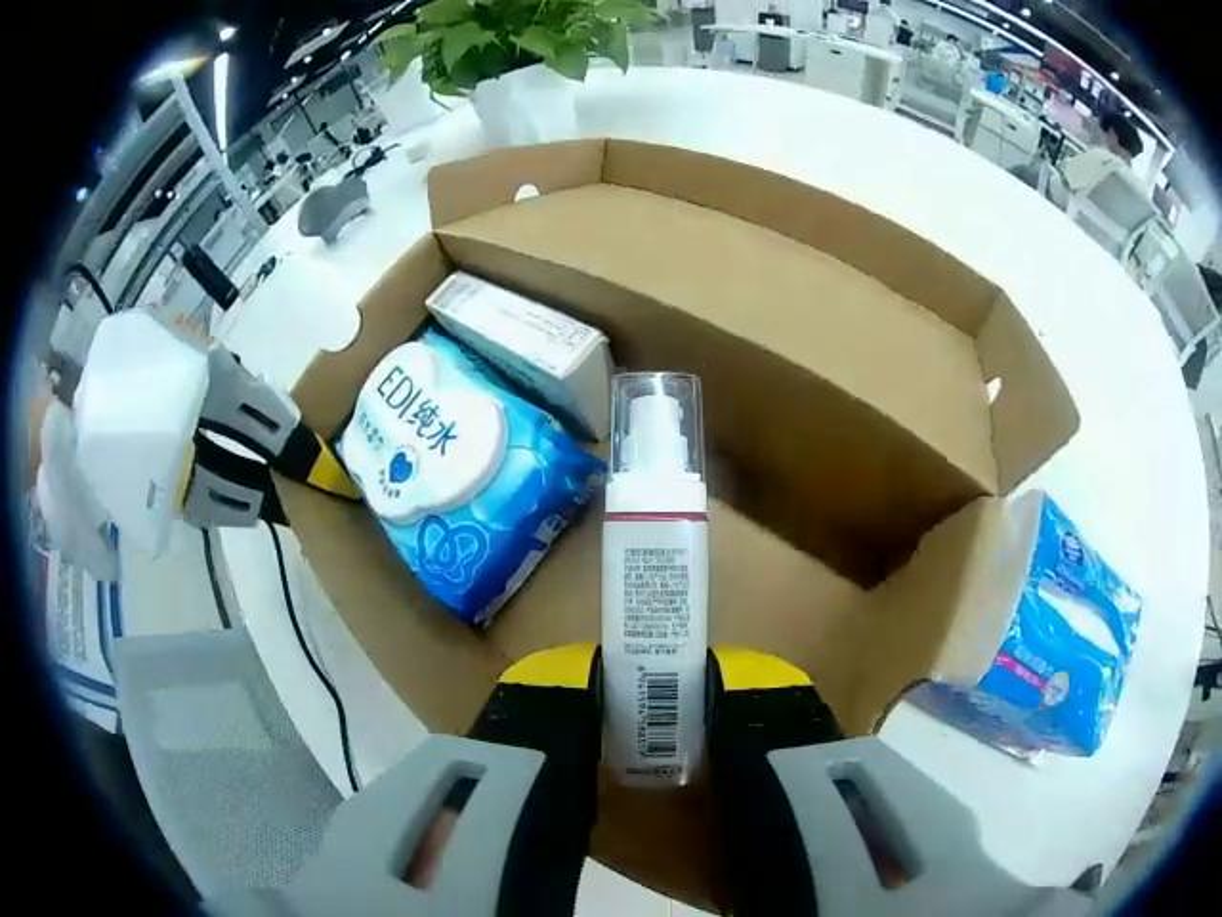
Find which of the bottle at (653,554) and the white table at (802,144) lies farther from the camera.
The white table.

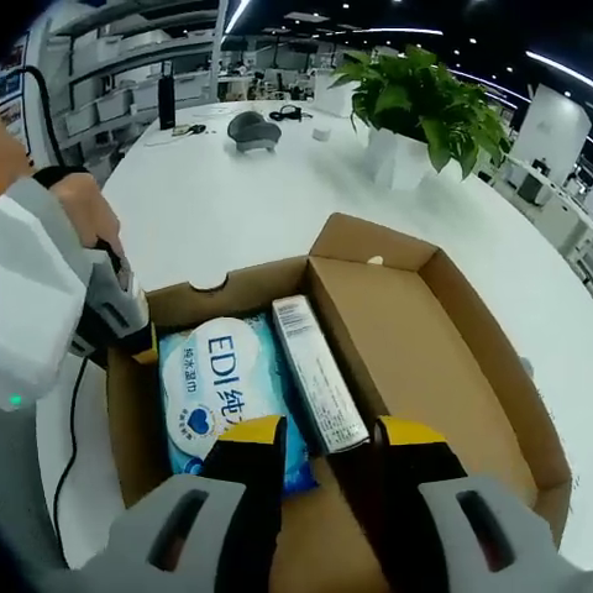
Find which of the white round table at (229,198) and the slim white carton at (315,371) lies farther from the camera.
The white round table.

